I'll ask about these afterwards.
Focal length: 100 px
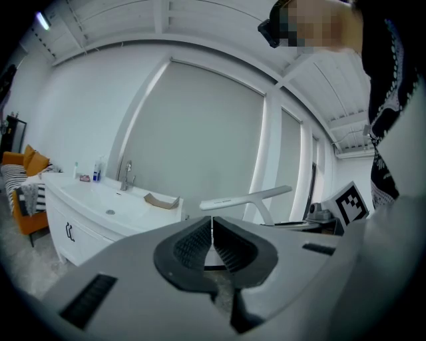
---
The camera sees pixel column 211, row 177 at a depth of one hundred thirteen centimetres.
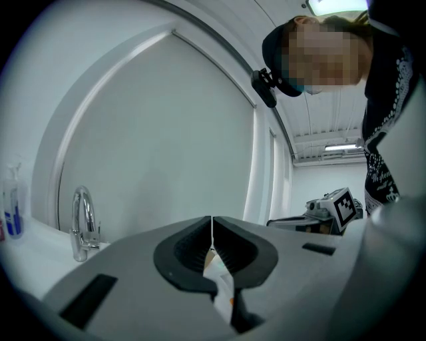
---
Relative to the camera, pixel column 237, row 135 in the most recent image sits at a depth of one hundred nine centimetres.
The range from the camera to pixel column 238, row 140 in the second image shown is one hundred nine centimetres.
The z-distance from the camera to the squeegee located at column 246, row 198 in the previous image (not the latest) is twenty-one centimetres.
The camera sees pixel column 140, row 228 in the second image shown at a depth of forty-five centimetres.
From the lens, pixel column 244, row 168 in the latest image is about one hundred sixteen centimetres away.
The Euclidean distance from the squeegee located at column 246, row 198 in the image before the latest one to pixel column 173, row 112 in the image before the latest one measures one hundred twenty centimetres.
